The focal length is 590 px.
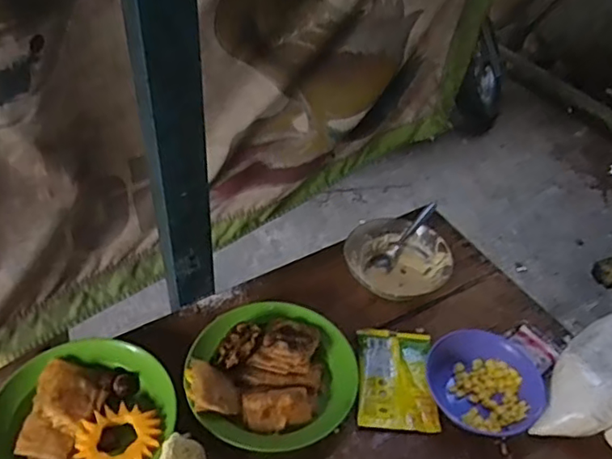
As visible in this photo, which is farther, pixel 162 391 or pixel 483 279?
pixel 483 279

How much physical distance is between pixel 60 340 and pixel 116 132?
1.835 feet

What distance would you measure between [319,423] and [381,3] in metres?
0.845

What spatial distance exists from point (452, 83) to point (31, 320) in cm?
111.2

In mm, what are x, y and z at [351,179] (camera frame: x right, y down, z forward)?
(228, -250, 2960)

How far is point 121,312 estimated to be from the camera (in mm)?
2013

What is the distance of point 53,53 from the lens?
0.788 metres

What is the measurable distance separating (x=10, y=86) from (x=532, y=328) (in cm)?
83.6

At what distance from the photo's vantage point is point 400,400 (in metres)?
0.799

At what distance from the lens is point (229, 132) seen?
1163mm

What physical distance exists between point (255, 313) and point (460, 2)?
0.889 metres

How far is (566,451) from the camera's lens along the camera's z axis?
0.765 meters

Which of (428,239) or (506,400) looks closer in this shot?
(506,400)

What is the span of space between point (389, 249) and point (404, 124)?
584 mm

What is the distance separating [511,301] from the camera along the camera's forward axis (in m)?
0.980

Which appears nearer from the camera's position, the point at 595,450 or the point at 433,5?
the point at 595,450

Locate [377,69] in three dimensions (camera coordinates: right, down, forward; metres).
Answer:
(0.152, -0.344, 1.260)

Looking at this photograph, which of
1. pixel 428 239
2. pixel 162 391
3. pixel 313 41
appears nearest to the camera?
pixel 162 391

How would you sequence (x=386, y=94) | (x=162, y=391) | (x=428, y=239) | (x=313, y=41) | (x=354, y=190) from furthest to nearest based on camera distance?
(x=354, y=190) → (x=386, y=94) → (x=313, y=41) → (x=428, y=239) → (x=162, y=391)

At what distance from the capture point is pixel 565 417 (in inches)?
30.41

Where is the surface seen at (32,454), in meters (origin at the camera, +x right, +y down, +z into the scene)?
(-0.318, 0.262, 0.684)

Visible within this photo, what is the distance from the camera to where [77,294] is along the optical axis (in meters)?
1.112

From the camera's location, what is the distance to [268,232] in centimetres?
249.5
